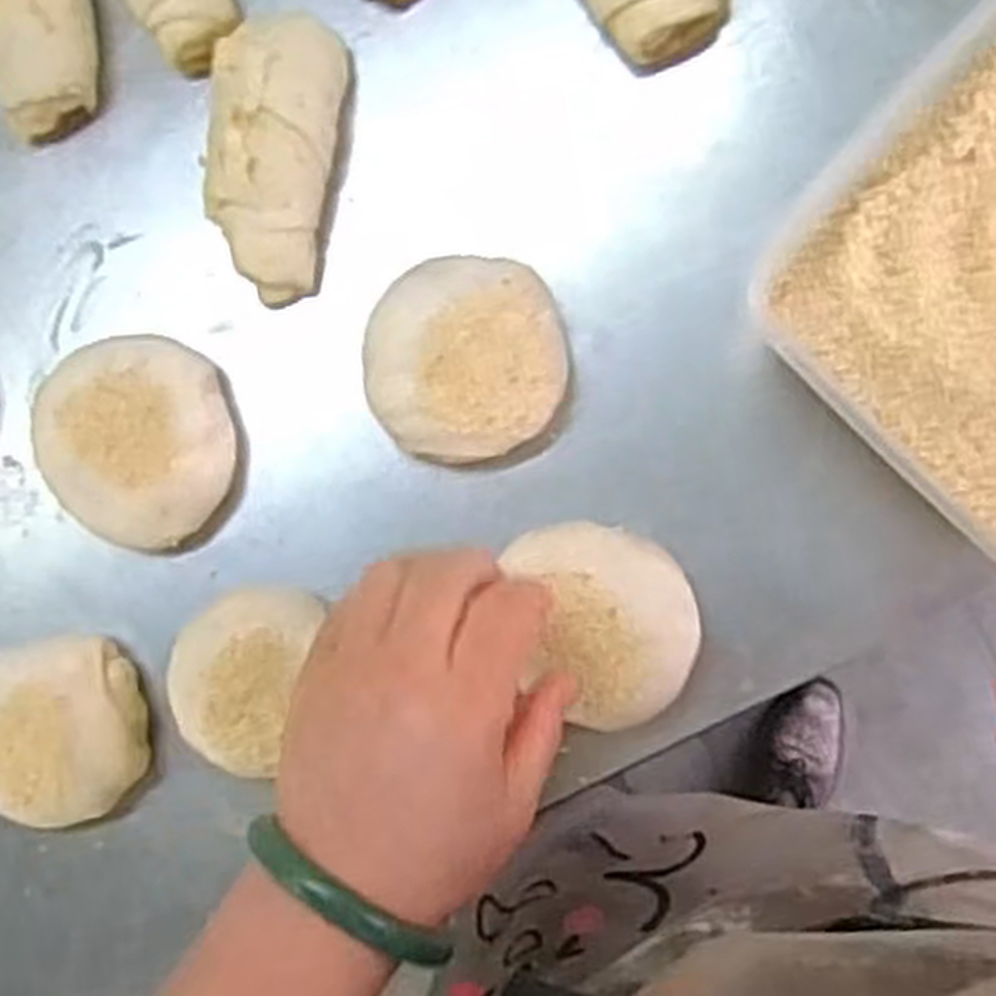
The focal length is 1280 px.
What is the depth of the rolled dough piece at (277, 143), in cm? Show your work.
Endpoints: (288, 14), (266, 306)
Physical span: about 11.2 cm
Span in pixels = sqrt((288 - 266)^2 + (306 - 14)^2) = 293 px
Depth = focal length * physical span / span in pixels = 1280 * 11.2 / 293 = 48.9 cm
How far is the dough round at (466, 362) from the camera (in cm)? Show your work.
Endpoints: (466, 256), (466, 468)
Physical span: about 8.0 cm
Span in pixels = 468 - 256 = 212 px
Depth = focal length * physical span / span in pixels = 1280 * 8.0 / 212 = 48.3 cm
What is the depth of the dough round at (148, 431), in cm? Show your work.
Endpoints: (139, 335), (139, 554)
Physical span: about 8.5 cm
Span in pixels = 554 - 335 = 219 px
Depth = focal length * physical span / span in pixels = 1280 * 8.5 / 219 = 49.7 cm
